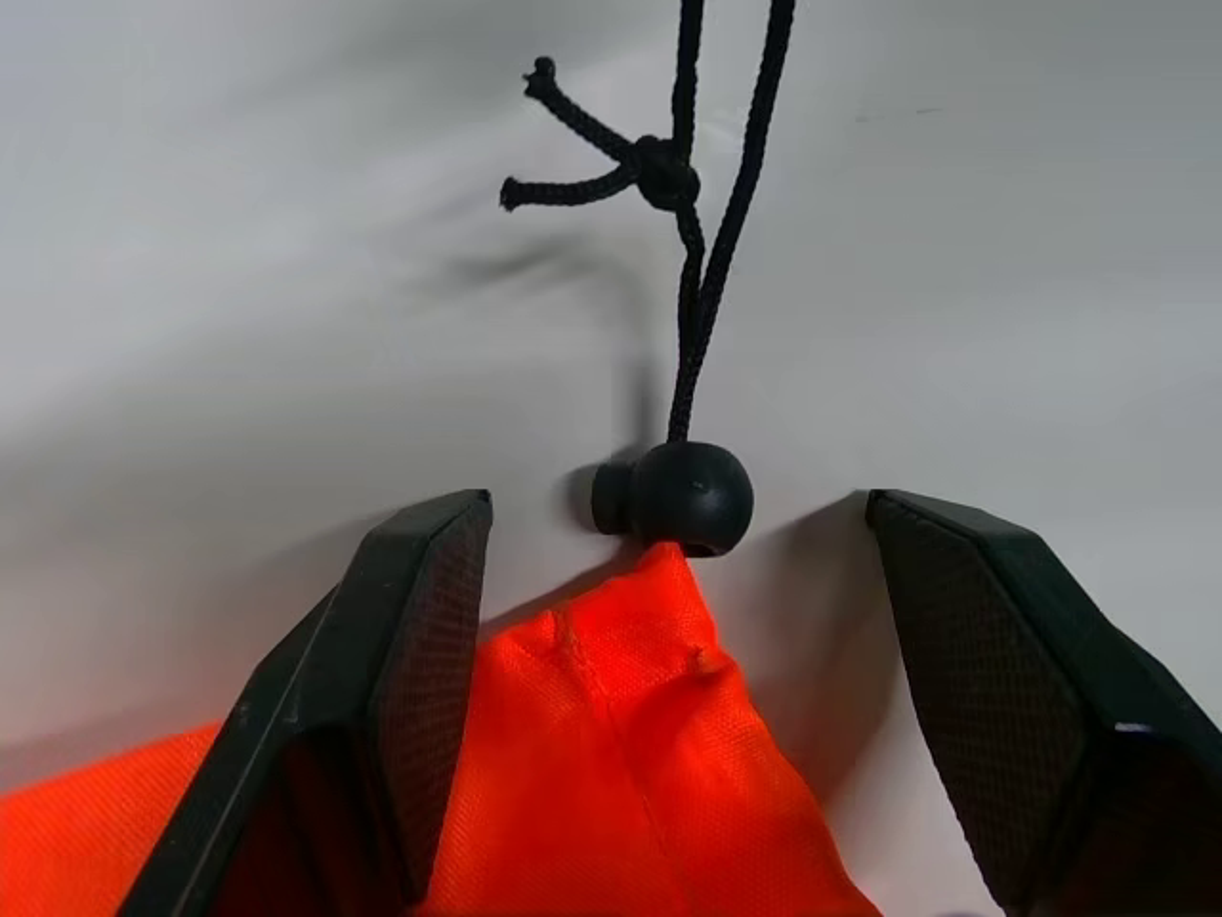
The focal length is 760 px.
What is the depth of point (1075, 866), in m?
0.063
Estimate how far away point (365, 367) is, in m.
0.107
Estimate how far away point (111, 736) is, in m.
0.088
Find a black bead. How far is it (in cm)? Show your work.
Pixel: (690, 495)
Edges: (596, 472), (751, 514)
Apparent size = √((751 − 596)² + (514 − 472)²) = 161 px
Real size ≈ 2.1 cm
Distance = focal length × real size / apparent size = 760 × 2.1 / 161 = 9.9 cm
